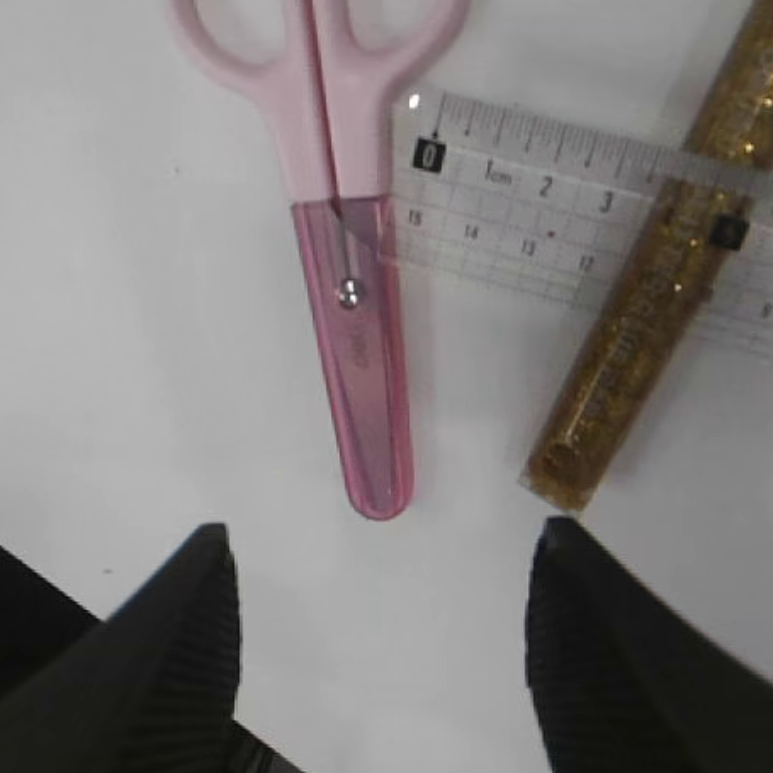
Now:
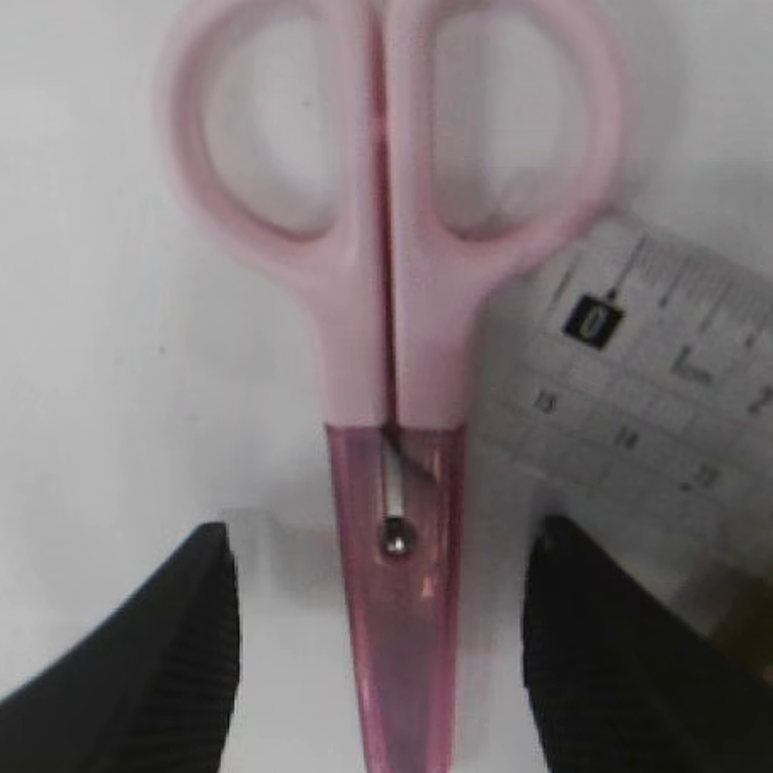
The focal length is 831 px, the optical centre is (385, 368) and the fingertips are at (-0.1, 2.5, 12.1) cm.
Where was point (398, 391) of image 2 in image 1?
[337, 170]
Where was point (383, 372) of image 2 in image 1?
[325, 155]
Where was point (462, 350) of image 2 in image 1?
[376, 131]
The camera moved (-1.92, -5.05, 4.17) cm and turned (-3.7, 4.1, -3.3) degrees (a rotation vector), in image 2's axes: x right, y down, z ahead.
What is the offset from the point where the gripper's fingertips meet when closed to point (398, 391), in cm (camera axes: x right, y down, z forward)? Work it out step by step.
Same point in image 1: (337, 170)
Lens distortion: small
Corrected for the turn = (337, 170) rotated by (3.7, -4.1, 3.3) degrees = (289, 107)
Shift in y = 107 - 391 = -284 px
Pixels from centre = 107 - 368 = -261 px
Depth = (focal length · move down - pixels from centre · move ahead) / shift = (831 · (-5.05) - (-261) · 4.17) / (-284) = (-4196.55 - (-1088.37)) / (-284) = -3108.18 / (-284) = 10.9 cm
Right of the camera = (x - centre x) · depth / focal length = (398 - 385) · 10.9 / 831 = 0.2 cm
Down from the camera = (y - centre y) · depth / focal length = (391 - 368) · 10.9 / 831 = 0.3 cm
From the fingertips = (right, down, depth) - fingertips = (0.2, 0.3, 10.9) - (-0.1, 2.5, 12.1) = (0.3, -2.2, -1.2) cm
Between the fingers? no
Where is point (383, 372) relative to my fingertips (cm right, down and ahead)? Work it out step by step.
Same point in image 1: (325, 155)
Lens distortion: small
Corrected for the turn = (325, 155) rotated by (3.7, -4.1, 3.3) degrees = (277, 90)
Shift in y = 90 - 372 = -282 px
Pixels from centre = 90 - 368 = -278 px
Depth = (focal length · move down - pixels from centre · move ahead) / shift = (831 · (-5.05) - (-278) · 4.17) / (-282) = (-4196.55 - (-1159.26)) / (-282) = -3037.29 / (-282) = 10.8 cm
Right of the camera = (x - centre x) · depth / focal length = (383 - 385) · 10.8 / 831 = 0.0 cm
Down from the camera = (y - centre y) · depth / focal length = (372 - 368) · 10.8 / 831 = 0.1 cm
From the fingertips = (right, down, depth) - fingertips = (0.0, 0.1, 10.8) - (-0.1, 2.5, 12.1) = (0.1, -2.4, -1.3) cm
Between the fingers? no
